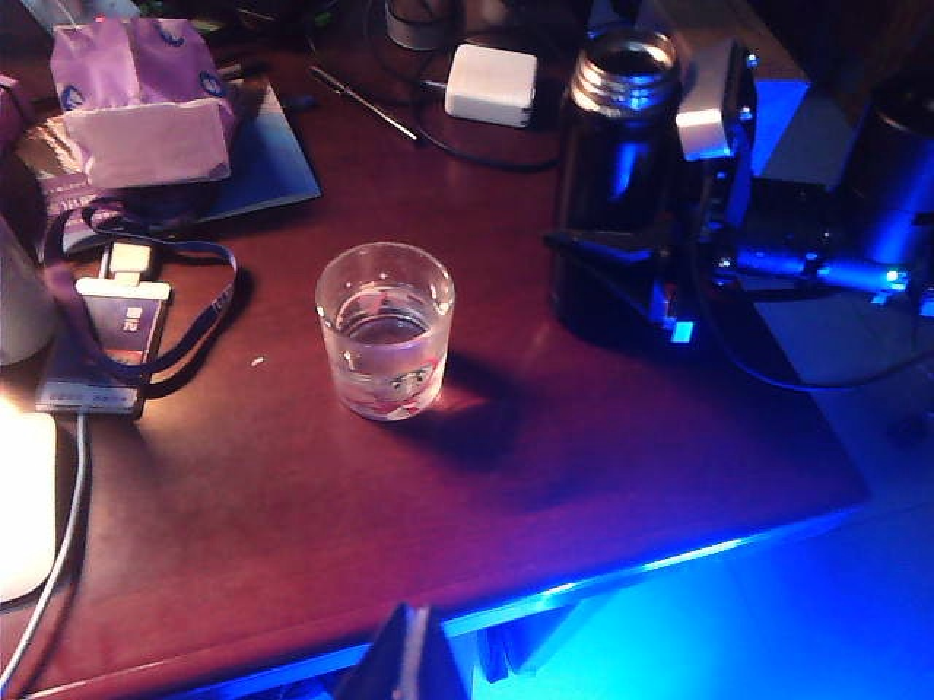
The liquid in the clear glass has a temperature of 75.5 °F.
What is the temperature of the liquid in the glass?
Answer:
75.5 °F
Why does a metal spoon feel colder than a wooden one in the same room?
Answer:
Metal conducts heat away from your hand faster than wood does.
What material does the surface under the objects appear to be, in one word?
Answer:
Wood
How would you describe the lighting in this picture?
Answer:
It is dim and uneven, with a strong blue glow on the right and a bright warm light at the left edge.
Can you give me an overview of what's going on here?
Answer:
A clear drinking glass with a cartoon design, partly filled with clear liquid, sits near the middle of a reddish-brown surface. Around it are a badge on a lanyard, a pink and purple packet, a white charger, an open dark bottle and some black equipment. A dark gripper tip pokes in from the bottom edge.
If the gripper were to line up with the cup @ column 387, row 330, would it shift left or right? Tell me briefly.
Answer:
From what I can see, left.
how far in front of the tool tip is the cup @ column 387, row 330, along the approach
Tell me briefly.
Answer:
Around 31.9 cm to go.
